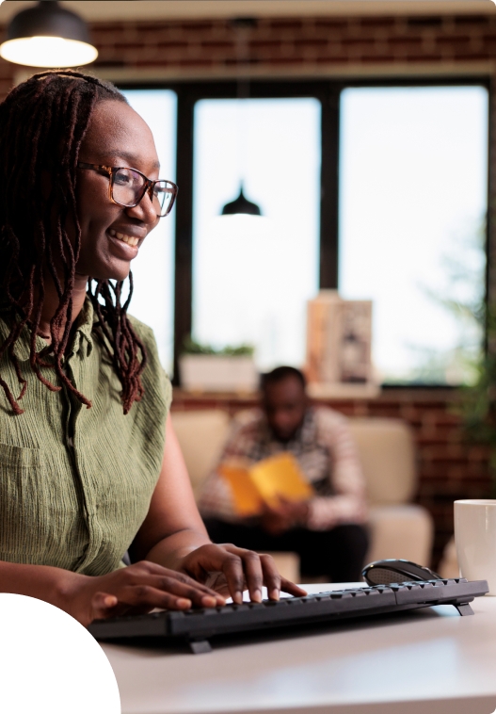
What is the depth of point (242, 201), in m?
3.994
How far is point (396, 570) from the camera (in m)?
1.054
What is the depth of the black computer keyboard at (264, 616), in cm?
79.4
